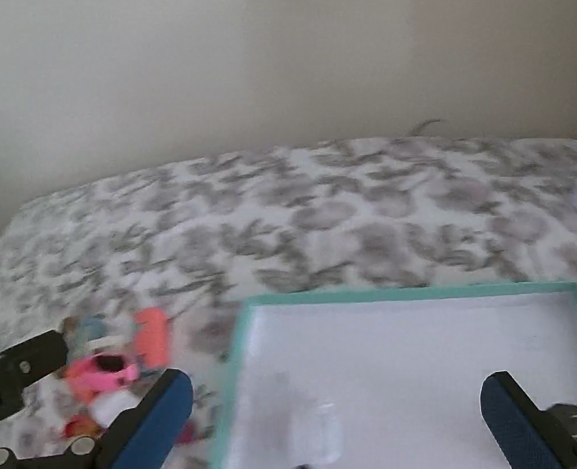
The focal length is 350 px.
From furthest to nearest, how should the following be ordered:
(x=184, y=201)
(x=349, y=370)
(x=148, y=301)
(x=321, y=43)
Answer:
(x=184, y=201) → (x=321, y=43) → (x=148, y=301) → (x=349, y=370)

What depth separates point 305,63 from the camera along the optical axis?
0.45 metres

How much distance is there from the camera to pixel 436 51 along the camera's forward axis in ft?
1.29

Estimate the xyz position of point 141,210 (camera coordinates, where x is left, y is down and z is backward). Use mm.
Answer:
(229, -41, -509)

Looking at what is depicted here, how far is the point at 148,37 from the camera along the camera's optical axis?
1.504 ft

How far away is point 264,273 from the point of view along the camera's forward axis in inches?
13.81

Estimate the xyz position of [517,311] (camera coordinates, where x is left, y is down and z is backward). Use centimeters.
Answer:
(-19.0, 6.2, -24.2)

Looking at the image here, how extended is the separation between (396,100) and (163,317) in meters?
0.41

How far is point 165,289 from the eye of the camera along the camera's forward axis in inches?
14.72

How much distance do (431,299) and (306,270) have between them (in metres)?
0.12

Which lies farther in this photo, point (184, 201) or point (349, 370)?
point (184, 201)

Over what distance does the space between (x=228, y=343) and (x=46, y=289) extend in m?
0.37

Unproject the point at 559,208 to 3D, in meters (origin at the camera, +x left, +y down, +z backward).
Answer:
(-0.300, -0.038, -0.304)

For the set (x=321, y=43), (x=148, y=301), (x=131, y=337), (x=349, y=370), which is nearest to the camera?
(x=349, y=370)

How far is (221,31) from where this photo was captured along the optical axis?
44.0cm

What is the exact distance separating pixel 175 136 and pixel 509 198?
0.52 metres

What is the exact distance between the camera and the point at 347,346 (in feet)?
0.88

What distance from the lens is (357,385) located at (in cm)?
24.4

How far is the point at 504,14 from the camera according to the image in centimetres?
32.9

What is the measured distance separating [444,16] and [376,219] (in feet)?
0.97

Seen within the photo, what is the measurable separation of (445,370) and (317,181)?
27.5 cm

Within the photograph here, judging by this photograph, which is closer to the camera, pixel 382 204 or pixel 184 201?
pixel 382 204
